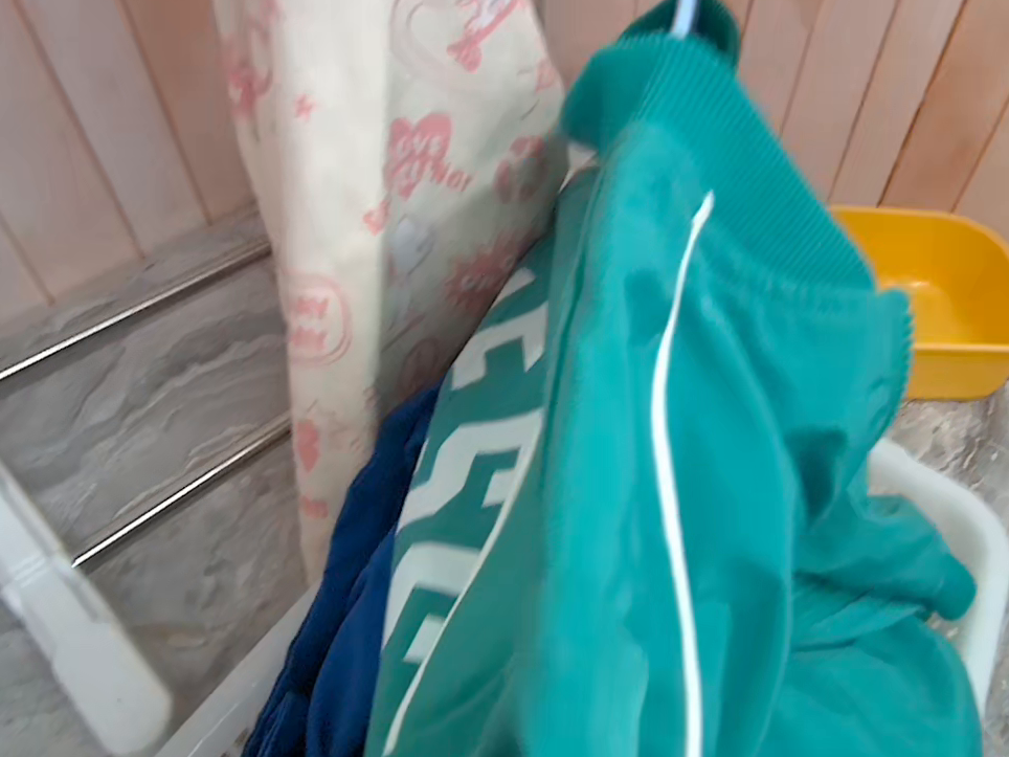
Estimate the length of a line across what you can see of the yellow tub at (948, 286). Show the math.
Real span ≈ 16.5 cm
Edges: (921, 211), (994, 391)
Span in the image = sqrt((994 - 921)^2 + (391 - 211)^2) = 194 px
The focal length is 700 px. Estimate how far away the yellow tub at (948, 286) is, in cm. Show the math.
Distance from the camera = focal length * real span / span in the image = 700 * 16.5 / 194 = 59.5 cm
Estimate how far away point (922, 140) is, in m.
0.645
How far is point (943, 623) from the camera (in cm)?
31.9
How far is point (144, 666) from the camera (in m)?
0.336
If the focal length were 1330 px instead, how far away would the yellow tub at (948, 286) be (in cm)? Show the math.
Distance from the camera = focal length * real span / span in the image = 1330 * 16.5 / 194 = 113.1 cm
